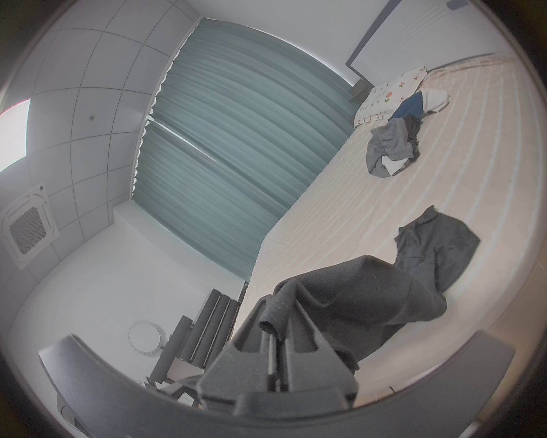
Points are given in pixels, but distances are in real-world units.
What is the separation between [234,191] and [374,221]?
1.753 m

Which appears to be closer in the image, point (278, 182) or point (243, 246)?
point (278, 182)

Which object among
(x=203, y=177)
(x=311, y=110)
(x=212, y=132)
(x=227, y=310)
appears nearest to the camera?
(x=311, y=110)

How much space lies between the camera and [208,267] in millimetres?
2445

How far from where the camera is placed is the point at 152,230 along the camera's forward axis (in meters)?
2.200

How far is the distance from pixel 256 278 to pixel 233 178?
4.249 ft

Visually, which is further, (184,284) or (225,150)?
(184,284)

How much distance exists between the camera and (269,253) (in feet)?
3.953

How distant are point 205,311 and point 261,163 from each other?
2261 mm

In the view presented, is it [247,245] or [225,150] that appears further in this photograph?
[247,245]

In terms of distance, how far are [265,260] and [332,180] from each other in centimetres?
80.0

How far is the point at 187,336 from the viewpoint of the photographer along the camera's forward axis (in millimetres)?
1485

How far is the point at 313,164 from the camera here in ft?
5.306

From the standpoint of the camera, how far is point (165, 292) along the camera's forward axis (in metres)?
1.900

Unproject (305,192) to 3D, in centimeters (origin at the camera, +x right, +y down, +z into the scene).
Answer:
(32.2, -25.6, 140.9)

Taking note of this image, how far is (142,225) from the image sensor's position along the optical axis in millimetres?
2129

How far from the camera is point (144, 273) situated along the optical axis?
186.6cm

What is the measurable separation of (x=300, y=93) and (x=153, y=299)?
340.7 cm

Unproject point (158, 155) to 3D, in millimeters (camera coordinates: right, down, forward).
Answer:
(-1756, -979, 1797)

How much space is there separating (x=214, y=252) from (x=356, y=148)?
2492mm

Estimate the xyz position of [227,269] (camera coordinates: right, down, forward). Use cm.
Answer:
(-84.8, 93.3, 260.4)

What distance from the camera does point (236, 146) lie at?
5.390ft

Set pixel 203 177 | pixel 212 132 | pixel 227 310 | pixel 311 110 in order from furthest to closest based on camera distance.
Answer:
pixel 227 310
pixel 203 177
pixel 212 132
pixel 311 110
